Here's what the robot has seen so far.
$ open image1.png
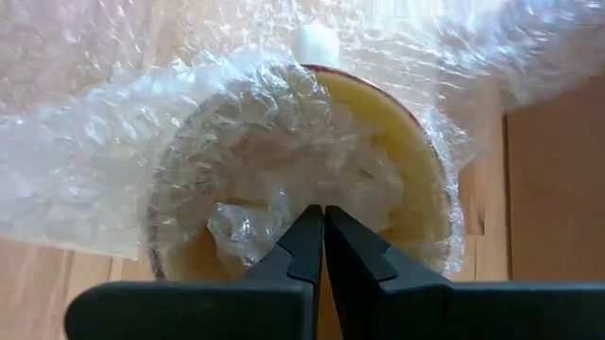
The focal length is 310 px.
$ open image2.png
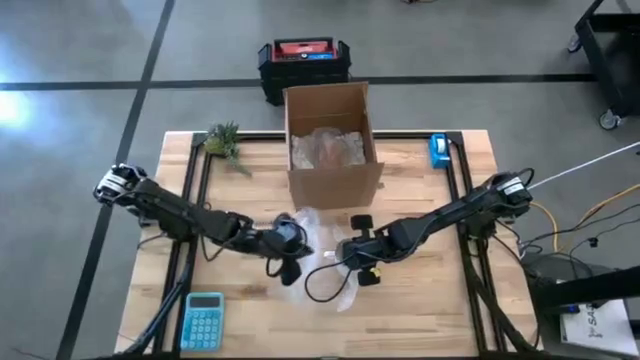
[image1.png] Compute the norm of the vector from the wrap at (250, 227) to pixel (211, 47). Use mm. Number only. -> 115
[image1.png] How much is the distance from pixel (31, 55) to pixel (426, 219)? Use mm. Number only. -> 195
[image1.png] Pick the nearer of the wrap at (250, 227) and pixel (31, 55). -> wrap at (250, 227)
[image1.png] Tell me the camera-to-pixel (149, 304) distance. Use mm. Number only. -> 35
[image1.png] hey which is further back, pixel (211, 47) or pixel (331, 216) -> pixel (211, 47)
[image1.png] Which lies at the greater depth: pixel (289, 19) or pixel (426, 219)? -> pixel (289, 19)
